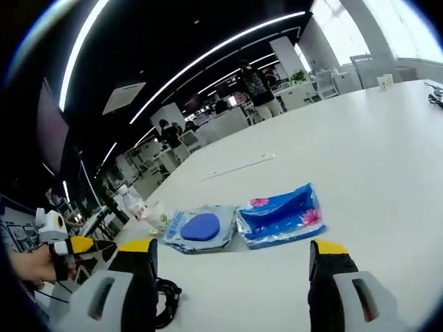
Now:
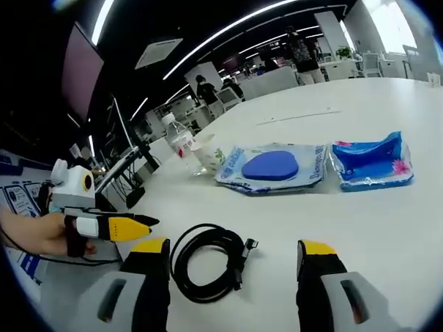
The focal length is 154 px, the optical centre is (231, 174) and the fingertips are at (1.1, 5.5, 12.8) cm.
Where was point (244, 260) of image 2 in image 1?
[176, 301]
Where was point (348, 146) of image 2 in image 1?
[262, 203]
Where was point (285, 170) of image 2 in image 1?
[209, 232]
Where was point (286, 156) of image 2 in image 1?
[212, 218]
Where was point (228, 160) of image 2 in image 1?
[171, 223]
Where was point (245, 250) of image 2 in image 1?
[176, 295]
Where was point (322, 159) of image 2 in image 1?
[233, 222]
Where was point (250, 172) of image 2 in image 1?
[185, 234]
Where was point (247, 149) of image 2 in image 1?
[186, 212]
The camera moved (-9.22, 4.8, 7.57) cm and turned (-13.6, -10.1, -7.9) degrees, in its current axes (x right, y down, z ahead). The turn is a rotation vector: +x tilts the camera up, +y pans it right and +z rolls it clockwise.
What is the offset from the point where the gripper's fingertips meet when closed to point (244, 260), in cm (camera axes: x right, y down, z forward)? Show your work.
Match in image 1: (176, 301)
Lens distortion: too large to triangulate
Depth ≈ 15.1 cm
Right of the camera ≈ 1.4 cm
Down from the camera ≈ 9.6 cm
Offset = (right, down, depth) - fingertips = (1.4, 9.6, 15.1) - (1.1, 5.5, 12.8) = (0.3, 4.1, 2.3) cm
Between the fingers? no
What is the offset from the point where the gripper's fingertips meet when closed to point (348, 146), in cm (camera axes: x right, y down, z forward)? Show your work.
Match in image 1: (262, 203)
Lens distortion: too large to triangulate
Depth ≈ 18.0 cm
Right of the camera ≈ 17.4 cm
Down from the camera ≈ -4.2 cm
Offset = (right, down, depth) - fingertips = (17.4, -4.2, 18.0) - (1.1, 5.5, 12.8) = (16.3, -9.7, 5.2) cm
Between the fingers? no
